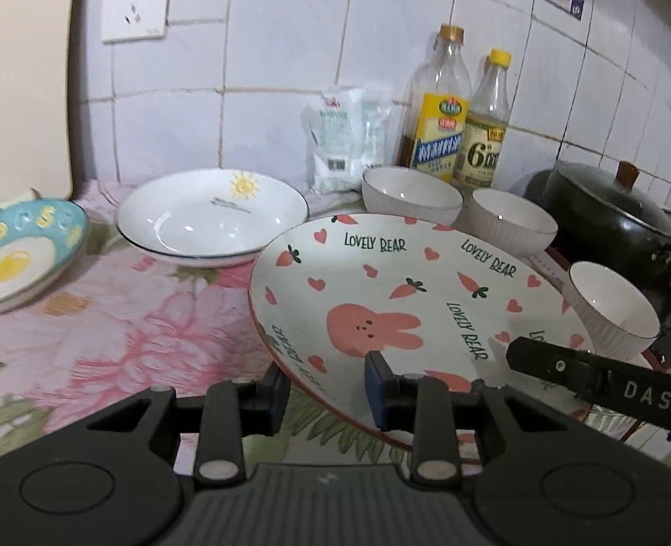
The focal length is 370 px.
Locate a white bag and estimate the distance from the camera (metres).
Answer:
(346, 137), 0.462 metres

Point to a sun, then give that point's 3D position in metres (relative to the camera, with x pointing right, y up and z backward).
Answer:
[244,185], at (-0.111, 0.107, -0.439)

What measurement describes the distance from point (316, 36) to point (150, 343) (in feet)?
1.328

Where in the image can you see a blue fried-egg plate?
(7,262)

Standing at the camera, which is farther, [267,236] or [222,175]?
[222,175]

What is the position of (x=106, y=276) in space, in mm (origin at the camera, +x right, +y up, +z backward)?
(-210, -2, -297)

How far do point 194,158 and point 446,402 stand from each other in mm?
476

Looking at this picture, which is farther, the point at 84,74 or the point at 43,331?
the point at 84,74

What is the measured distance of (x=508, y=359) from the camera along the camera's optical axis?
206mm

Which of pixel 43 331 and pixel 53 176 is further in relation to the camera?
pixel 53 176

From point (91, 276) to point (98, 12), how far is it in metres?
0.335

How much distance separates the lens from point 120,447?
0.197ft

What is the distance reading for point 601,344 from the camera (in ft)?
0.844

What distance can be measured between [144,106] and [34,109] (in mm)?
155

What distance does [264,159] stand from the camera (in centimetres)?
49.4

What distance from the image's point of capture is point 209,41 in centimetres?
37.8

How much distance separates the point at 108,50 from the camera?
34.2 cm

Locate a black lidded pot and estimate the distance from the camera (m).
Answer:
(615, 217), 0.397 m

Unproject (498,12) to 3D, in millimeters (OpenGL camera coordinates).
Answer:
(249, 395, -421)

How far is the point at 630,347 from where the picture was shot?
24.4cm

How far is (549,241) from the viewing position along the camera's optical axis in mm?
385
